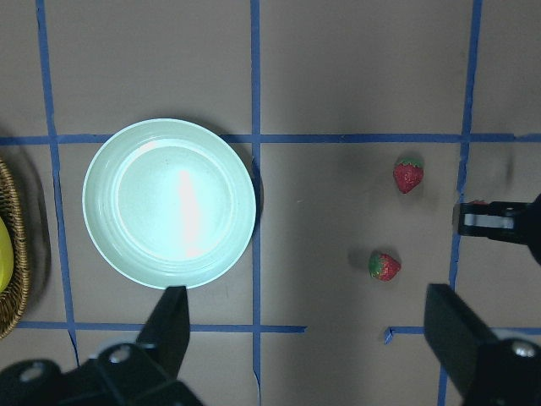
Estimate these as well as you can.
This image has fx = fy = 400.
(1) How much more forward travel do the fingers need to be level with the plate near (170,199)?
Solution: 30.5 cm.
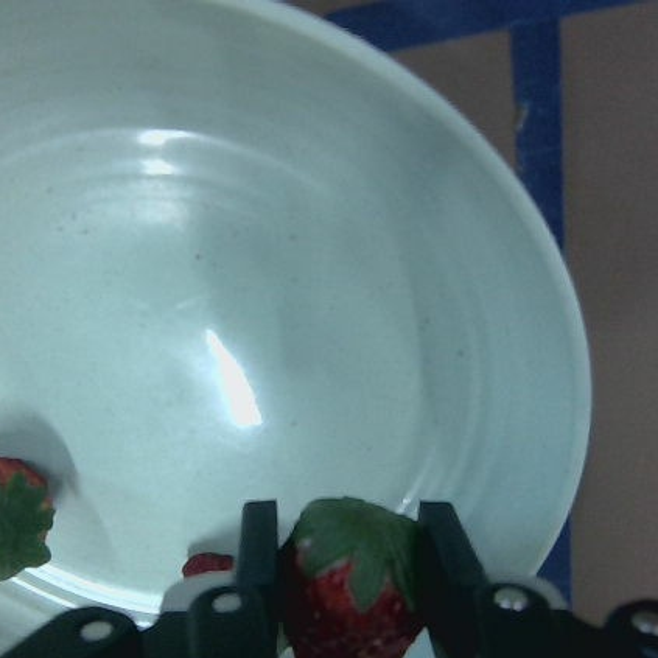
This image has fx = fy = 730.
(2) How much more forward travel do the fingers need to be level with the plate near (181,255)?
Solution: 2.0 cm.
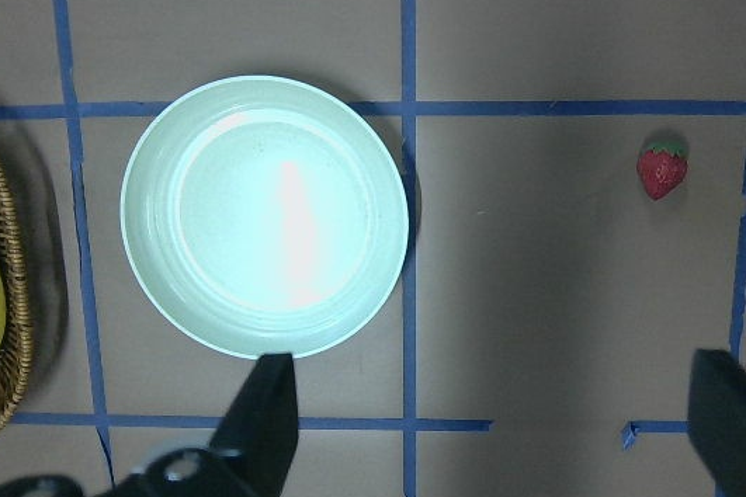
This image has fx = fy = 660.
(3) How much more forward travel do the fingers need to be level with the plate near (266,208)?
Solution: 30.5 cm.
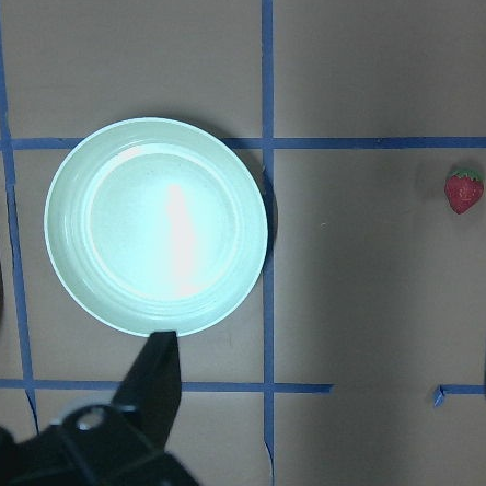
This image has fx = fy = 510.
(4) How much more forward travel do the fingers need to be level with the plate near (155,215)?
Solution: 30.8 cm.
